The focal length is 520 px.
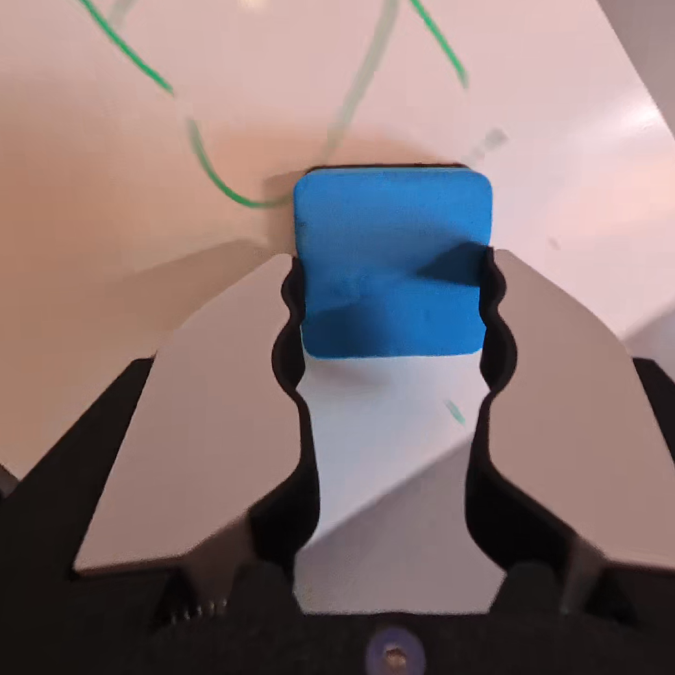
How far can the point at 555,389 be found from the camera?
0.273 feet

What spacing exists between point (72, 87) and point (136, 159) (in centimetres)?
2.4

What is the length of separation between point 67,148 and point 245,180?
5.0 cm

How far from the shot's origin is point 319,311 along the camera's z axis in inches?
5.43

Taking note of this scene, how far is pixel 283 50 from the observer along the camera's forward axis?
0.137m

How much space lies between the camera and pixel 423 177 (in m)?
0.127

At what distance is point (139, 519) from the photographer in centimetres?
7.2

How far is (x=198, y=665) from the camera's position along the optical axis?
54mm

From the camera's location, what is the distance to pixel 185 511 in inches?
2.83

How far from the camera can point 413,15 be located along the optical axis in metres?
0.131

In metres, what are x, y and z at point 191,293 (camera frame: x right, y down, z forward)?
(-0.044, -0.015, 0.165)

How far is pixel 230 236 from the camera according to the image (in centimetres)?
15.8

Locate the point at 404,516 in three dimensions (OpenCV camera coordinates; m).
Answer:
(0.025, 0.062, 0.190)

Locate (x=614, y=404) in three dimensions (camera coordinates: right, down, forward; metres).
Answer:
(0.044, 0.010, 0.080)
